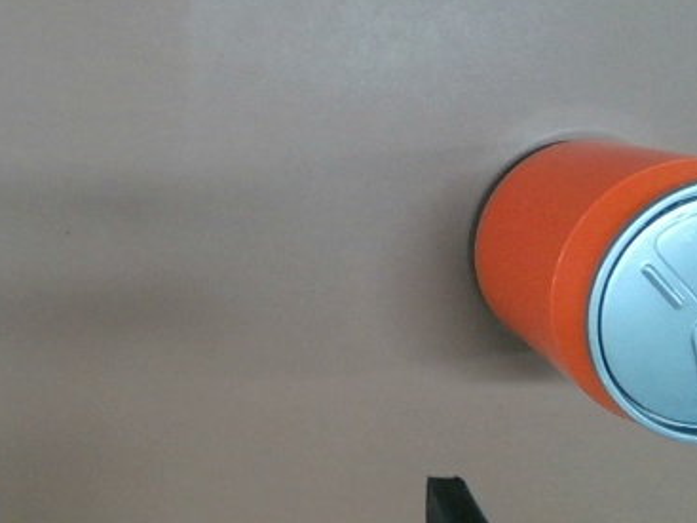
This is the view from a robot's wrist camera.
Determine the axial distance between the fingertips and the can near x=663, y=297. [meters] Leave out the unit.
0.268

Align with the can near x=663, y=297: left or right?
right

